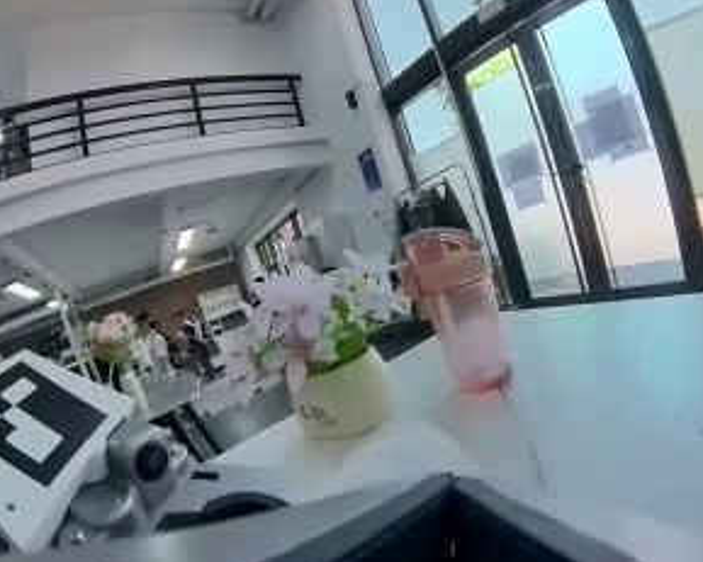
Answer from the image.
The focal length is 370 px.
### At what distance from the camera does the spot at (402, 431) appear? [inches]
14.1in

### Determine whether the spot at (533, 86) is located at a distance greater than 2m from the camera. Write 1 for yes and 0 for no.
1

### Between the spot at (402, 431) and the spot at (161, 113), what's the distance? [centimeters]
450.9cm

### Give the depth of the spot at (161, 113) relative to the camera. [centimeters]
382.5cm

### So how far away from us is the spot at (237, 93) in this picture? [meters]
4.224m

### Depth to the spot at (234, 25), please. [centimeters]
429.8cm

